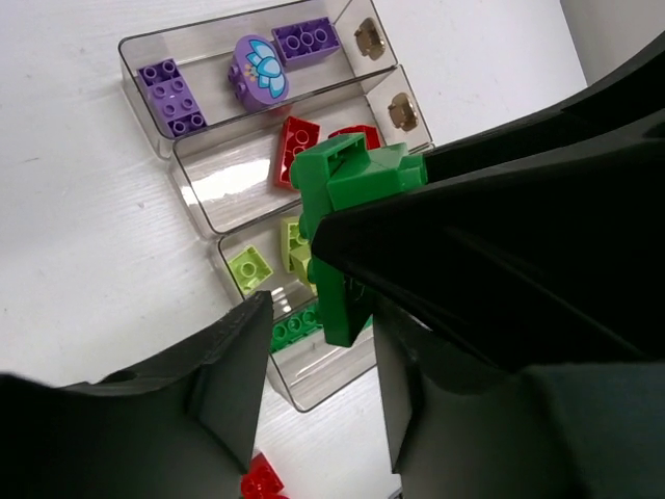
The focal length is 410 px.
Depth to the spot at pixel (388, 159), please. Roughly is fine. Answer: 11 centimeters
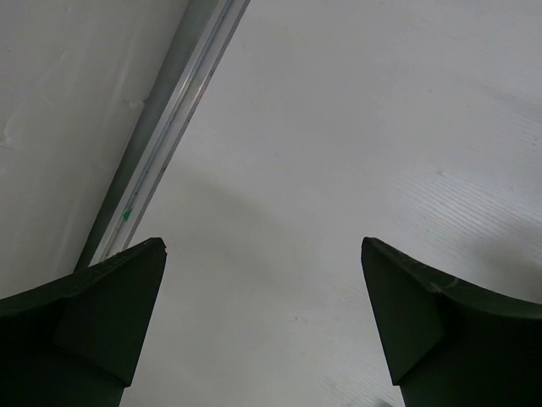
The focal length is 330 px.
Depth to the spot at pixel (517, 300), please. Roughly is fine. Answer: 8 centimeters
